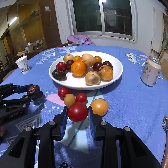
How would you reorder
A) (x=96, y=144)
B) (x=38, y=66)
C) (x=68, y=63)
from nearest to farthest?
1. (x=96, y=144)
2. (x=68, y=63)
3. (x=38, y=66)

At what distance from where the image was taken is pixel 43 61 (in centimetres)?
42.0

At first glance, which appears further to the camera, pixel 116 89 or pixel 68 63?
pixel 68 63

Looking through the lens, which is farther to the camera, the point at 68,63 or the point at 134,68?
the point at 134,68

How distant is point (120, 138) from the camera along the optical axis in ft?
0.202

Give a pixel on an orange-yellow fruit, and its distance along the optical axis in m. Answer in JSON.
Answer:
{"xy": [99, 106], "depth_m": 0.145}

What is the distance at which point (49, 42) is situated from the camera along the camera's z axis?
1100 millimetres

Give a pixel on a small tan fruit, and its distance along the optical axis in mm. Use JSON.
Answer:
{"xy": [69, 99], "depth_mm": 168}

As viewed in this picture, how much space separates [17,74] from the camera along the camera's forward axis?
341 millimetres

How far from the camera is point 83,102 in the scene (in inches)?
6.75

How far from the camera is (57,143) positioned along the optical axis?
0.376 ft

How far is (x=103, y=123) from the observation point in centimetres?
7.7

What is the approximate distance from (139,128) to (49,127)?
0.563 feet

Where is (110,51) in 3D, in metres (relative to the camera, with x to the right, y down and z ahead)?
(0.158, -0.191, 0.432)

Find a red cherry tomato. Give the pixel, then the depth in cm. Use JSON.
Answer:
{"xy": [77, 112], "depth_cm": 10.4}

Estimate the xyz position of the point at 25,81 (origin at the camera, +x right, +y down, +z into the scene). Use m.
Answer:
(-0.256, -0.014, 0.282)

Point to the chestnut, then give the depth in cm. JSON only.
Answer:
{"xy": [33, 89], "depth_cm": 16.7}

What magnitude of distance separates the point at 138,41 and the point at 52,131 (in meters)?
1.490

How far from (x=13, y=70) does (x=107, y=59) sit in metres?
2.061

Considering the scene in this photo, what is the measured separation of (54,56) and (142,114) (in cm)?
50.7

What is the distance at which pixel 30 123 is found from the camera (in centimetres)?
14.4
